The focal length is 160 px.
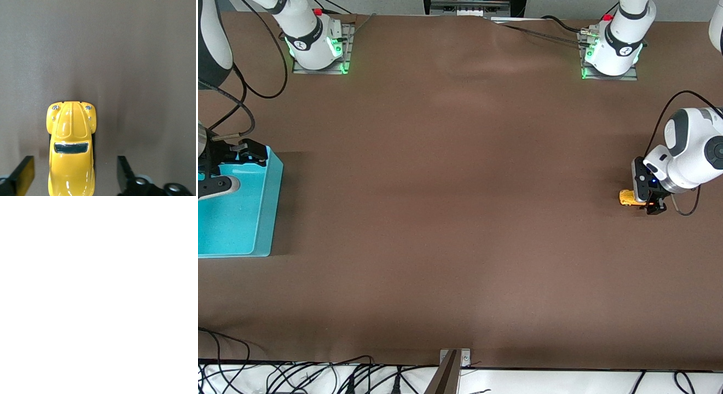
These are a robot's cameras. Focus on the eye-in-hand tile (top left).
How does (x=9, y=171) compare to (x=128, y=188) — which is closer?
(x=128, y=188)

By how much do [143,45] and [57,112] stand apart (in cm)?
11.2

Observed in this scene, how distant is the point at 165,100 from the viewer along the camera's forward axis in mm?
182

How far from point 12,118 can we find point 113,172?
122 mm

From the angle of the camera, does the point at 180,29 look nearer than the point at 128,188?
No

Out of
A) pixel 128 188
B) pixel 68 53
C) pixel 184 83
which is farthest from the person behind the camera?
pixel 184 83

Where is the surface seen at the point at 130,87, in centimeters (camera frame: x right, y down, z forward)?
(3.4, -1.1, 17.5)

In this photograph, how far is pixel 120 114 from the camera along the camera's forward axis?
17.7 cm

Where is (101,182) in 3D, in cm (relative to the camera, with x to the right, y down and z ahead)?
(0.4, 9.3, 18.0)

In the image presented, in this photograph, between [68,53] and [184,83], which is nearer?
[68,53]

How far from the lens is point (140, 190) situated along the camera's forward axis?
0.330 feet

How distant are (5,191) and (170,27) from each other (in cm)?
20.2

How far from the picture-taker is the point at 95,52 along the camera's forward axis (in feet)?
0.549

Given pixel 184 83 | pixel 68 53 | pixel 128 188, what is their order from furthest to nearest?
1. pixel 184 83
2. pixel 68 53
3. pixel 128 188

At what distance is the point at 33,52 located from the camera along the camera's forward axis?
0.520ft

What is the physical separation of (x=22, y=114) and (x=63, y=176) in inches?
2.91

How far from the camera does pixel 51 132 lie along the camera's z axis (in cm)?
15.3

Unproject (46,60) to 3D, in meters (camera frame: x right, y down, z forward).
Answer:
(-0.052, -0.038, 0.161)

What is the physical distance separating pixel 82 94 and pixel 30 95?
53 millimetres

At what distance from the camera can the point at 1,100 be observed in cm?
15.8

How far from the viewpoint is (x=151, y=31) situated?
0.174 m

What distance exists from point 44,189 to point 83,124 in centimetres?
9.1

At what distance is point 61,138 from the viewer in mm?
142
